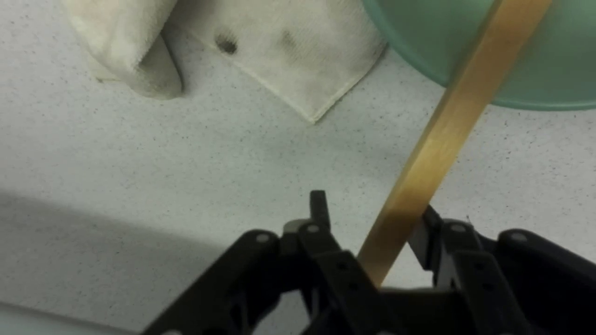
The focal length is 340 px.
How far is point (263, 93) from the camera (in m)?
0.244
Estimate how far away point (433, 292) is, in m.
0.096
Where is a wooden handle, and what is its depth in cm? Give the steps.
Location: (514, 16)
Endpoints: (428, 121), (463, 143)
Size in pixels = sqrt((463 - 428)**2 + (143 - 121)**2) = 41 px
Actual size ~ 1.5 cm
Depth = focal length * actual size / size in pixels = 340 * 1.5 / 41 = 12.4 cm
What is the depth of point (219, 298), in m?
0.091
